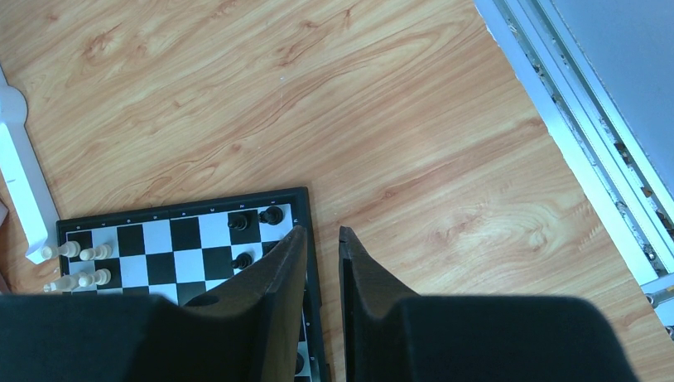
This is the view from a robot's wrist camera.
**Compared with point <77, 97>, is point <324, 23> closer to the camera?**
Yes.

**Compared with point <178, 297>, is point <21, 15> closer to the camera?**
No.

**Compared with point <373, 62>, is point <301, 244> closer to the camera?**
Yes.

**Checking: how far is point <372, 100> from my camera right now, in centimeters? Use a full sentence.**
The camera's distance to point <372, 100> comes out to 33 cm.

